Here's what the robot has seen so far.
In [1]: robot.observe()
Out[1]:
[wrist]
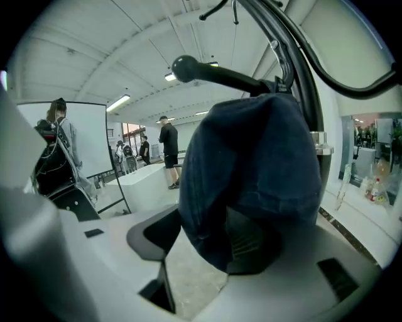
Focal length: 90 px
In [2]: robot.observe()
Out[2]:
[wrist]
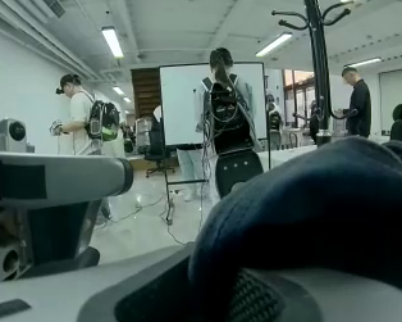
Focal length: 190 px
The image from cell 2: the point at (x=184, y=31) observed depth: 3.51 m.
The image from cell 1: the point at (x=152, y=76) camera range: 1.81 m.
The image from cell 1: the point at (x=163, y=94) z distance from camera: 2.60 m.
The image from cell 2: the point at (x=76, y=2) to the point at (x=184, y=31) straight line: 2.19 m.
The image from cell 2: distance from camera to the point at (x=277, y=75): 4.04 m.
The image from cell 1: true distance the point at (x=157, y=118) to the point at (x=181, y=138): 1.59 m.
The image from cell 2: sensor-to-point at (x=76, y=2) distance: 1.86 m.
